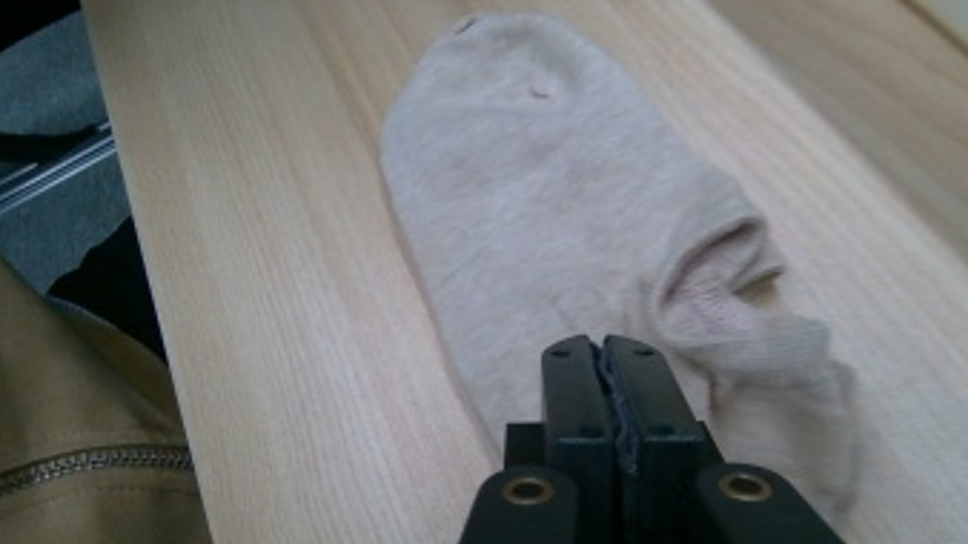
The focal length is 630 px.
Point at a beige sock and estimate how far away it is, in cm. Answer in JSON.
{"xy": [582, 233], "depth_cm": 17.5}
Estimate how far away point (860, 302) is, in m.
0.152
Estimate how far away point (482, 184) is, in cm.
18.7
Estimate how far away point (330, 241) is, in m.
0.191
